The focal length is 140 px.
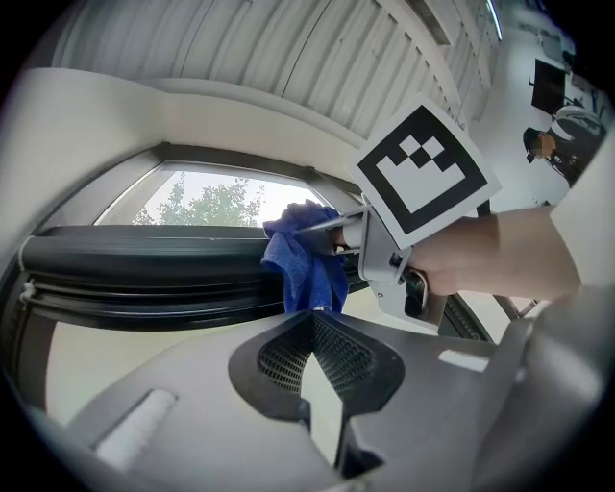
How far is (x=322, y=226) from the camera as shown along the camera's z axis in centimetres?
14.0

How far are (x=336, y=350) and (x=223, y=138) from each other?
1008 millimetres

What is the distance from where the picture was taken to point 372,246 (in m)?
0.104

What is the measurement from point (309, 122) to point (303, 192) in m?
0.498

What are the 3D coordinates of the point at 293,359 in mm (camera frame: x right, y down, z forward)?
(-8, 61, 63)

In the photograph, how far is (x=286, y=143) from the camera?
82.7 cm

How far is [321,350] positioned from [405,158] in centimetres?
12.6

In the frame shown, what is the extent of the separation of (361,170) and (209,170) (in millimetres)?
925

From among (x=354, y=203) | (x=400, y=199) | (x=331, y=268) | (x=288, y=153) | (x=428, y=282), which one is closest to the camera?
(x=400, y=199)

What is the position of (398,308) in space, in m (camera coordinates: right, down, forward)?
(0.084, 0.063, 0.118)

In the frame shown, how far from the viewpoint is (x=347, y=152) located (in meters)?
1.040

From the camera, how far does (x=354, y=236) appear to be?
0.408 feet

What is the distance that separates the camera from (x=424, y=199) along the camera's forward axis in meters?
0.072

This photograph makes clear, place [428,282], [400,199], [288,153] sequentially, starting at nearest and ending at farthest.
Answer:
[400,199] → [428,282] → [288,153]

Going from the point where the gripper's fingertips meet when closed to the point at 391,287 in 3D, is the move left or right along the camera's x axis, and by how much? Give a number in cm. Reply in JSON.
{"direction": "right", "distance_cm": 6.6}

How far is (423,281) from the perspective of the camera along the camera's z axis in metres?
0.108

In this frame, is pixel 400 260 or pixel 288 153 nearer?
pixel 400 260

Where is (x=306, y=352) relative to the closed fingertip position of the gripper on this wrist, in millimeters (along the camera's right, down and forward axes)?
(-10, 11, -36)

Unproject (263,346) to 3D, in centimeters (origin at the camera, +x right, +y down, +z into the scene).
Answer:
(-1.8, 4.0, 4.8)

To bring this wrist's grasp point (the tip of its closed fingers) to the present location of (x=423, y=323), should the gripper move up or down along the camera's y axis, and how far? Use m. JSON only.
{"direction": "down", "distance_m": 0.026}

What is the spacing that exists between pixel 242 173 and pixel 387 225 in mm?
936

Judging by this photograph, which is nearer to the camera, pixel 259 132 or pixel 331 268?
pixel 331 268

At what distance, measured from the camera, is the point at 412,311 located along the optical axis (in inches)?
4.55

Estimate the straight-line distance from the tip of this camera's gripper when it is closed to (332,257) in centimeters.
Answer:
6.2

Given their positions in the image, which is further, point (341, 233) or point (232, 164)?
point (232, 164)

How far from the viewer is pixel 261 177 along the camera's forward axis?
33.95 inches

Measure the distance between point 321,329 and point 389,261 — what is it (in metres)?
0.068
